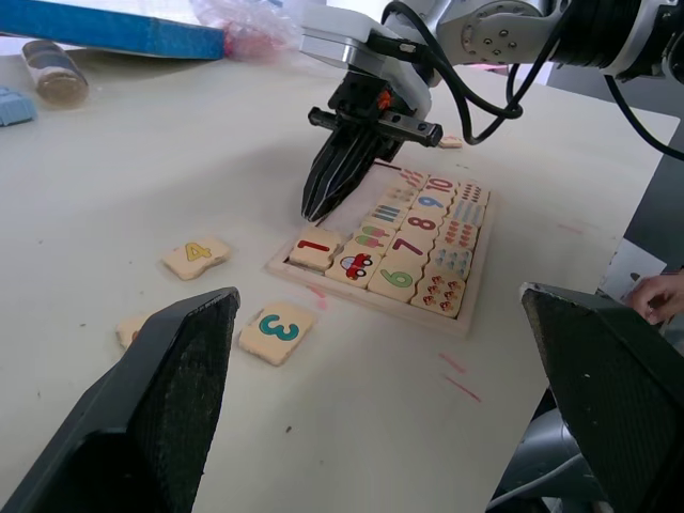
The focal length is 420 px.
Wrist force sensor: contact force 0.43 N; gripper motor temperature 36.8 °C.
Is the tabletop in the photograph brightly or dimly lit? The tabletop is brightly lit.
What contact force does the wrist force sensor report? The wrist force sensor reports a contact force of 0.43 N.
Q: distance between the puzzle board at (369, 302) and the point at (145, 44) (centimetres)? They're about 47.3 cm apart.
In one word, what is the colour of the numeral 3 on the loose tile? Teal
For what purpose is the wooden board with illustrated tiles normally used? Teaching children numbers and counting
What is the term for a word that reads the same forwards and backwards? Such a word is called a palindrome.
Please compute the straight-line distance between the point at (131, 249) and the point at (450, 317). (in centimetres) About 20.2 cm.
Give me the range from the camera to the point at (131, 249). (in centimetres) 26.7 cm.
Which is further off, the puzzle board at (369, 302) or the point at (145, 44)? Probably the point at (145, 44).
